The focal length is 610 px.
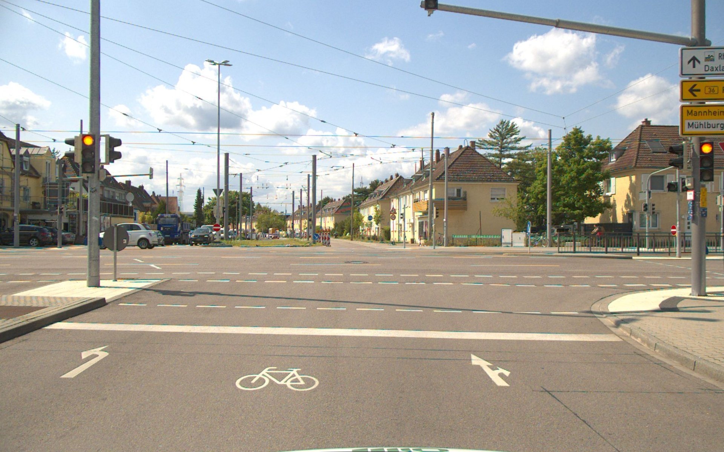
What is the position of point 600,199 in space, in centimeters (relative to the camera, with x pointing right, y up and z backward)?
(1855, 170, -4848)

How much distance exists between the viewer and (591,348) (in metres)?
7.93

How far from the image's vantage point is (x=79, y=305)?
32.1ft

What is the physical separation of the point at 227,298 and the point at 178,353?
4.97 meters

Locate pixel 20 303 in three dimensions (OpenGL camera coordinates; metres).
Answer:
(-5.61, -1.25, -9.83)

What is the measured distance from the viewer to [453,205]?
6222 cm

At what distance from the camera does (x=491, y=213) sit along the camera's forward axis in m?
63.9

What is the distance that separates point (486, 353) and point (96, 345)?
4720 mm

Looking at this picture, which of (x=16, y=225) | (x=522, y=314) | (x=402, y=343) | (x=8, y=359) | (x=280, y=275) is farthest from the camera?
(x=16, y=225)

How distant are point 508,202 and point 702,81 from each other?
3939 cm

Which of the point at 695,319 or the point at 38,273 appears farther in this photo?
the point at 38,273

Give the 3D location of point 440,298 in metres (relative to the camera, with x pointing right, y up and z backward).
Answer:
(1.51, -1.50, -12.57)

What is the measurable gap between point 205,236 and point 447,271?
43.3 meters

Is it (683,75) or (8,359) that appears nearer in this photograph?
(8,359)

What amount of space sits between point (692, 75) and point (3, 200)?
5722cm

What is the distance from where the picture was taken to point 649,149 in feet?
166

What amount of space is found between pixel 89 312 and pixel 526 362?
273 inches

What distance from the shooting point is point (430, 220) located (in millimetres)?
57939

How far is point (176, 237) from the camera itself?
6592cm

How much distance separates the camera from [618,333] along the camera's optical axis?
9.09 meters

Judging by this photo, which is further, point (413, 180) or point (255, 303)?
point (413, 180)

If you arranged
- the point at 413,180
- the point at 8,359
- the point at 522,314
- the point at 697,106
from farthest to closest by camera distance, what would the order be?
the point at 413,180, the point at 697,106, the point at 522,314, the point at 8,359

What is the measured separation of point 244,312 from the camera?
1026 cm
